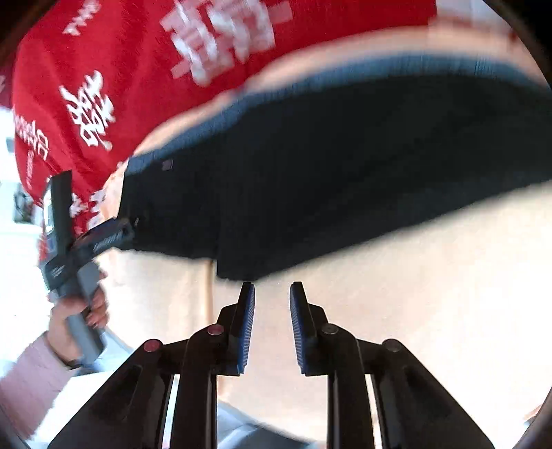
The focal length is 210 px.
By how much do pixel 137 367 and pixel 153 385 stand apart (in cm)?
1.2

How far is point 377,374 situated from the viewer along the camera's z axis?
0.06 m

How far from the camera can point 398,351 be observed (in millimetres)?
61

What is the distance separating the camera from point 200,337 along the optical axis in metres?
0.07

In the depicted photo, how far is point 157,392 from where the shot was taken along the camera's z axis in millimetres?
49

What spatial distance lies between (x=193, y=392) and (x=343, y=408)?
0.144 feet

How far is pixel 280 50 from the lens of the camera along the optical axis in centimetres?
27.7

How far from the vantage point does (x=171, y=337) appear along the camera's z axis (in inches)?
13.36

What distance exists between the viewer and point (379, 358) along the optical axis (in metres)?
0.06

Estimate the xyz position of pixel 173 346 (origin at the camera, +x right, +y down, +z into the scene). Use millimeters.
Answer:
(-40, 46, 71)

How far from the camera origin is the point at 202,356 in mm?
63

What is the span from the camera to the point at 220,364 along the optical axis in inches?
2.68

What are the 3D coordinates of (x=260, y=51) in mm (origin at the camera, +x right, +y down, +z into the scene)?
(-20, -333, 284)

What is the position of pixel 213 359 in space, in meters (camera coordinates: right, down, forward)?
(-0.020, 0.044, 0.064)
